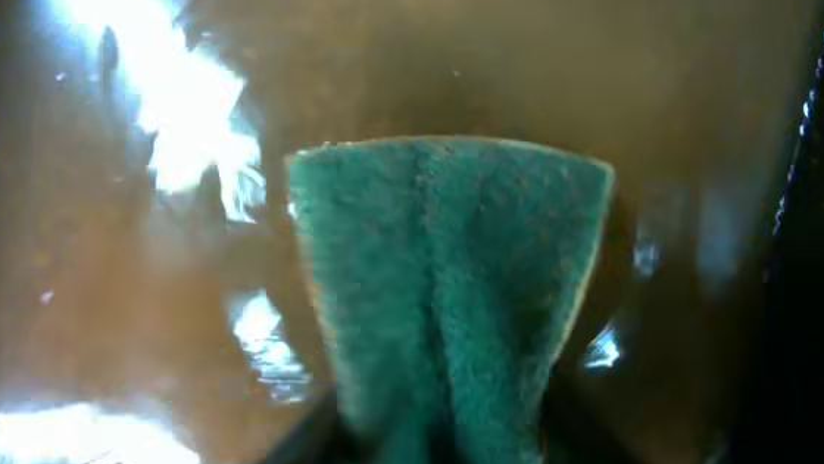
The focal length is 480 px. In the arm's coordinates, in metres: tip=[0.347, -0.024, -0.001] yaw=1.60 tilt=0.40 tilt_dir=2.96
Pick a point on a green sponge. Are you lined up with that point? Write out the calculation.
Green sponge: pixel (448, 277)
Spot straight below the gripper: (451, 388)
Gap right in the picture: about -0.001 m
Gap up in the picture: about 0.024 m
Picture right, in the arm's axes = (cos(yaw), sin(yaw)) = (cos(1.60), sin(1.60)) = (-0.029, 1.000)
Picture up, in the arm's axes = (-sin(yaw), cos(yaw)) = (-1.000, -0.029)
Move = gap right * picture right + gap up * picture up = -0.001 * (-0.029, 1.000) + 0.024 * (-1.000, -0.029) = (-0.024, -0.002) m
New position = tip + move = (0.347, -0.024) + (-0.024, -0.002) = (0.323, -0.026) m
Length of the move = sqrt((-0.024)^2 + (-0.002)^2) = 0.024 m
Lined up (within 0.02 m)? 0.024 >= 0.02, so no
